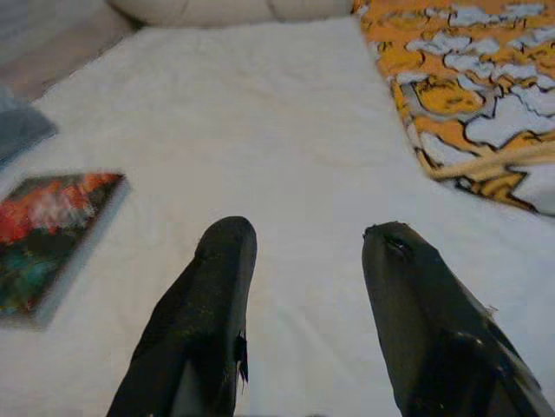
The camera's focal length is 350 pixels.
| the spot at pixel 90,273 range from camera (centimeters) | 34 |
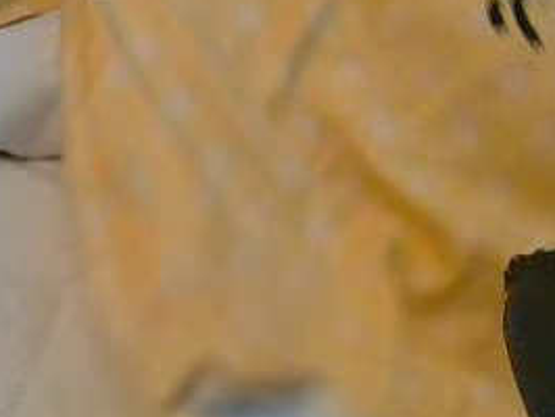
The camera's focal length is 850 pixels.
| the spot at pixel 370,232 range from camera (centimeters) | 31 |
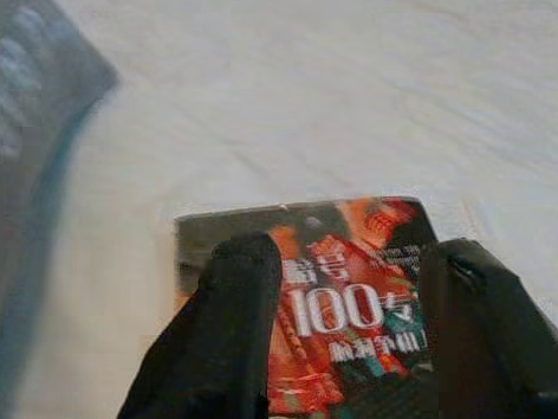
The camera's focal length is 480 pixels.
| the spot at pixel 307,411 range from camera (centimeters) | 20 |
